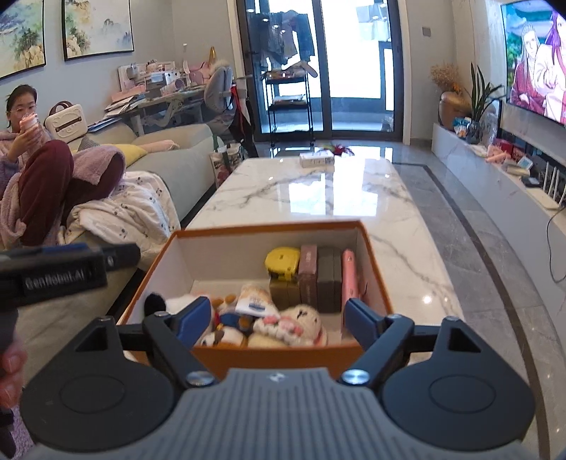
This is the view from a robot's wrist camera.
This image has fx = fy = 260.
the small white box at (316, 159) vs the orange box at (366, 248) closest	orange box
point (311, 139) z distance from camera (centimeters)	255.5
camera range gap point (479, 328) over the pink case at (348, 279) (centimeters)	37.0
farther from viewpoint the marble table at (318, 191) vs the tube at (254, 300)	marble table
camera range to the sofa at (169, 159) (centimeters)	126.9
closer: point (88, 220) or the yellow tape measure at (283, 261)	yellow tape measure at (283, 261)
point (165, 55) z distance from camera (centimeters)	205.2
